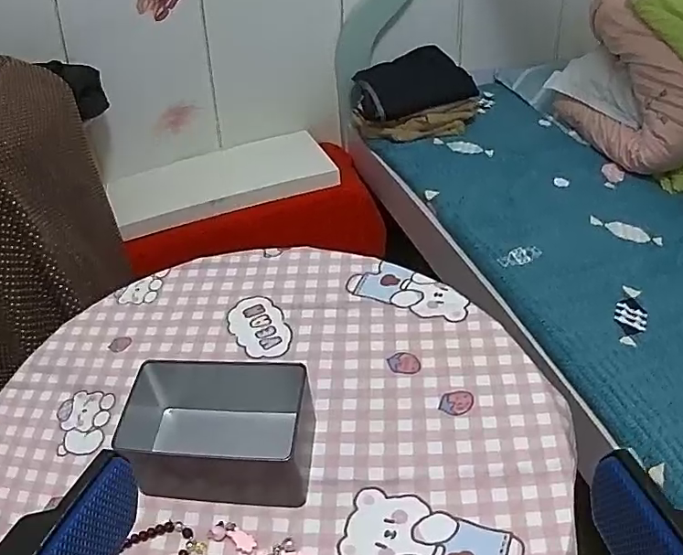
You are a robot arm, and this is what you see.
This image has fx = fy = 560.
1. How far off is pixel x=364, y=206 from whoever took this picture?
151 centimetres
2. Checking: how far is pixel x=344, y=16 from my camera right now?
153 centimetres
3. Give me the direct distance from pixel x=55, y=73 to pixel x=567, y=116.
136 centimetres
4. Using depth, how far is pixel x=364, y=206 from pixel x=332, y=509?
116 centimetres
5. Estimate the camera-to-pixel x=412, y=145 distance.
148 centimetres
